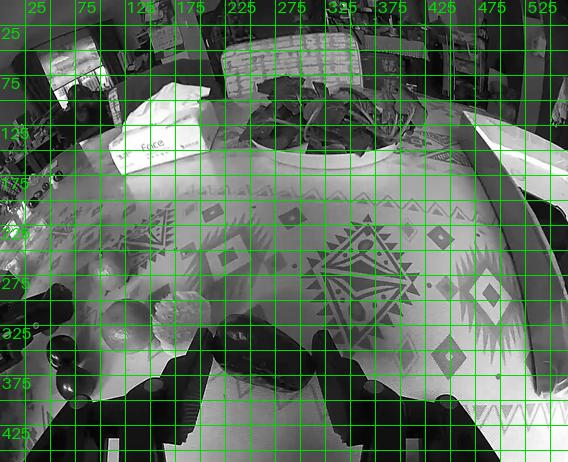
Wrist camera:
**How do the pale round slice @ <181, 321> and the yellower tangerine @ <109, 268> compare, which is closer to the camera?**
the pale round slice

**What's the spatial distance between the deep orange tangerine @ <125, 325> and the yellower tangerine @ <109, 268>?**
~6.2 centimeters

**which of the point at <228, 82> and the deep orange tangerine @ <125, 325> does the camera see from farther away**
the point at <228, 82>

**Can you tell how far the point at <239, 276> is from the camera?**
~16.9 centimeters

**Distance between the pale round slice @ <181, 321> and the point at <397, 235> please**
~15.1 centimeters

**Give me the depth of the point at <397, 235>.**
~17.6 centimeters

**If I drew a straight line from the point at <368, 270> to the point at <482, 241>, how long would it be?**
~10.3 centimeters

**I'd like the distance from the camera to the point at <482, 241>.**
~16.1 centimeters

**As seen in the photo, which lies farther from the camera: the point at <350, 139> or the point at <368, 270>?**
the point at <350, 139>

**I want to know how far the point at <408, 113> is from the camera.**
~21.4 centimeters

